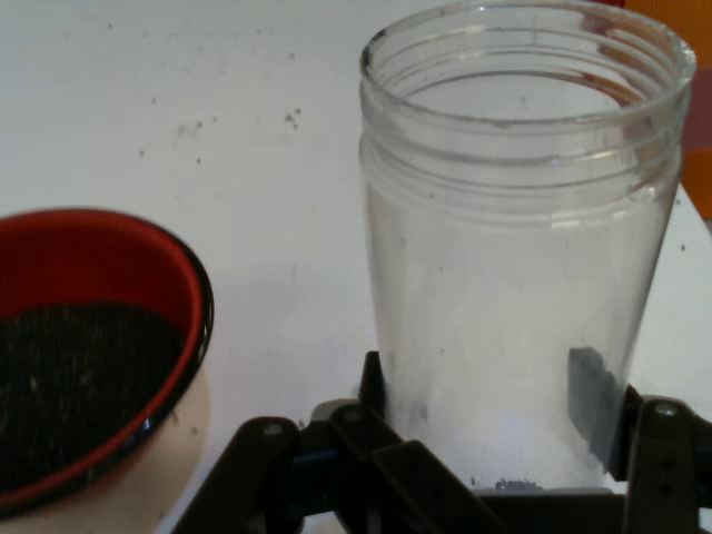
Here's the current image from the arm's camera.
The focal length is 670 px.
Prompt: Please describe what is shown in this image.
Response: A black gripper holds an open, nearly empty clear jar above or on a white surface, beside a red bowl with a black rim that contains dark granular material.

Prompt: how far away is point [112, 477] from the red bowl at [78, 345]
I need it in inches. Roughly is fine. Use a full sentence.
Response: The 3D distance between the red bowl at [78, 345] and point [112, 477] comes to 3 inches.

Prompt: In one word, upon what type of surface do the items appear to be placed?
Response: Table

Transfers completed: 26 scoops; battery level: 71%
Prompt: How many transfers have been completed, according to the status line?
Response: 26 scoops

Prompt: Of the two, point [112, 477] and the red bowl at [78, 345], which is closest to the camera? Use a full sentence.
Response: Of point [112, 477] and the red bowl at [78, 345], the lower depth value goes to point [112, 477].

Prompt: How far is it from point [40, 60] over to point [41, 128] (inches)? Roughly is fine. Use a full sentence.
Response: Point [41, 128] lies at a distance from point [40, 60] of about 4 inches.

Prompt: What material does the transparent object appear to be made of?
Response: Clear plastic or glass

